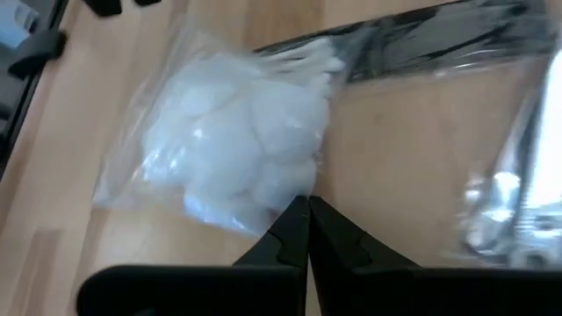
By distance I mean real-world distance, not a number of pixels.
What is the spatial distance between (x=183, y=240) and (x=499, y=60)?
147 mm

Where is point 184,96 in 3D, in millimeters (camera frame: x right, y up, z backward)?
(-37, 24, -111)

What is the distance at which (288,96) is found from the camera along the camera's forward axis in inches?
4.17

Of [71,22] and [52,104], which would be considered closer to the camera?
[52,104]

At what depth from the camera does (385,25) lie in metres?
0.128

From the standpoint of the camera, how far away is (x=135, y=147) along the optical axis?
0.522ft

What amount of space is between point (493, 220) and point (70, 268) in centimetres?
18.8

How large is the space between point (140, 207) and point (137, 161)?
0.088ft

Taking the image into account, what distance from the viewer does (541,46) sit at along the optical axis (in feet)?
0.334

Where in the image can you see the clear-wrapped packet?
[234,150]

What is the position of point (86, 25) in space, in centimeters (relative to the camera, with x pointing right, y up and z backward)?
(-15.9, 10.9, -23.2)

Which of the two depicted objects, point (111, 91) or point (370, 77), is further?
point (111, 91)

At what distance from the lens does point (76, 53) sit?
22.2cm

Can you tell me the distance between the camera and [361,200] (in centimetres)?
10.6

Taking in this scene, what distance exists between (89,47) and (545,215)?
11.11 inches

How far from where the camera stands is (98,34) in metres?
0.220

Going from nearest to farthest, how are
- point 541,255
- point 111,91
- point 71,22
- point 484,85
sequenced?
point 541,255 < point 484,85 < point 111,91 < point 71,22

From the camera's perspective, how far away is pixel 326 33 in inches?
5.47
